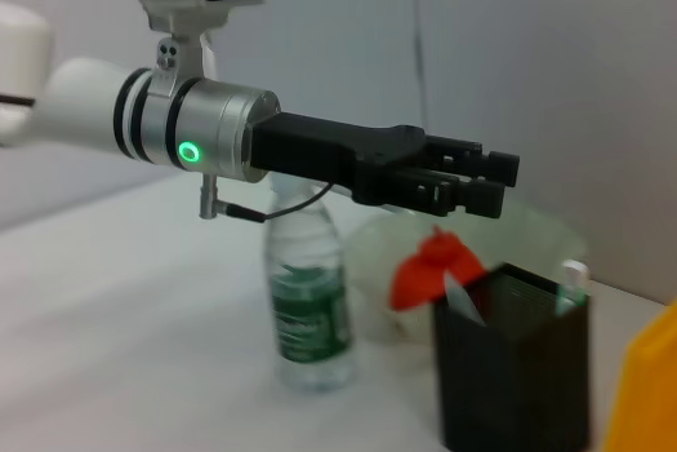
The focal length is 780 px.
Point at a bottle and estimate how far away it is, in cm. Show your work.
Pixel: (304, 264)
Edges: (298, 210), (320, 390)
Apparent size = √((320 - 298)² + (390 - 210)²) = 181 px
True size ≈ 14.1 cm
Depth = focal length · true size / apparent size = 780 · 14.1 / 181 = 60.8 cm
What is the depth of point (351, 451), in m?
0.53
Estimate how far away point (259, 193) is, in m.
1.00
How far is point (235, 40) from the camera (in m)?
1.04
